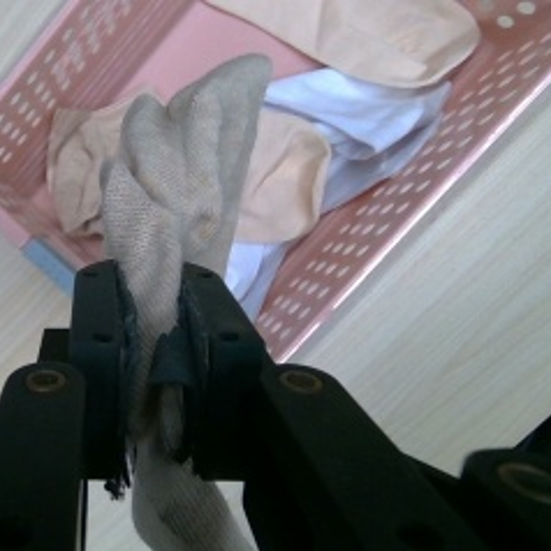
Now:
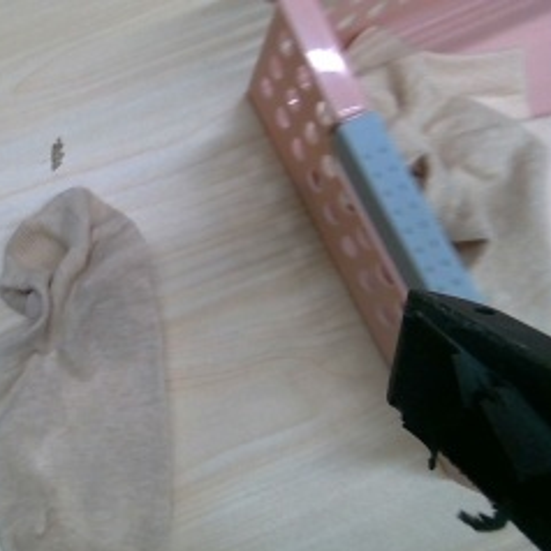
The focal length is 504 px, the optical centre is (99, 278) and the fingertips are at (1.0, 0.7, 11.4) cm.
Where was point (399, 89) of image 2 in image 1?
[86, 147]
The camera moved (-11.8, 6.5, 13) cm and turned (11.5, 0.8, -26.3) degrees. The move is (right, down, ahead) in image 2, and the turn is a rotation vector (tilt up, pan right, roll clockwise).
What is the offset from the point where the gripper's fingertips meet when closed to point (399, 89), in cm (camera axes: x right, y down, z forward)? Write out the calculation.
Match in image 1: (86, 147)
Lens distortion: small
Corrected for the turn = (86, 147) rotated by (-11.5, -0.8, 26.3) degrees = (115, 254)
Shift in x = 115 - 399 = -284 px
Pixels from centre = 115 - 99 = 16 px
Depth = (focal length * move right - pixels from centre * move ahead) / shift = (504 * (-11.8) - 16 * 13) / (-284) = (-5947.2 - 208) / (-284) = -6155.2 / (-284) = 21.7 cm
Right of the camera = (x - centre x) * depth / focal length = (399 - 99) * 21.7 / 504 = 12.9 cm
Down from the camera = (y - centre y) * depth / focal length = (89 - 278) * 21.7 / 504 = -8.1 cm
Offset = (right, down, depth) - fingertips = (12.9, -8.1, 21.7) - (1.0, 0.7, 11.4) = (11.9, -8.8, 10.3) cm
Between the fingers? no
